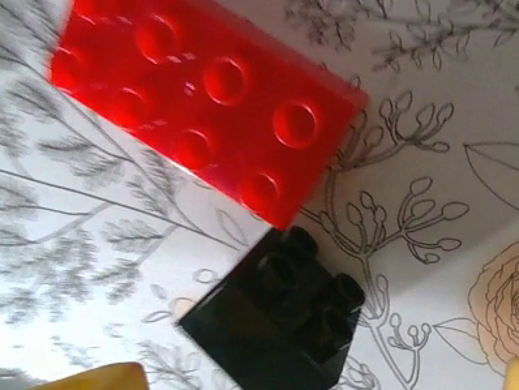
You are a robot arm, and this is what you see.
Is the black lego at 278,322's width bigger than 0.044m?
no

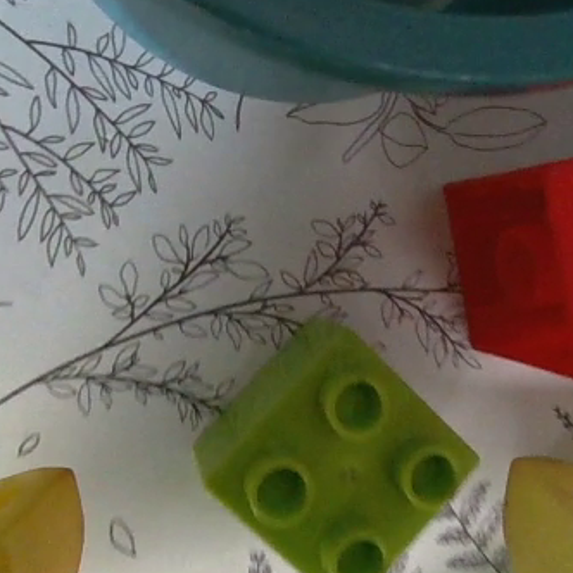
Is the lime green brick at 330,458's width bigger than 0.05m?
no

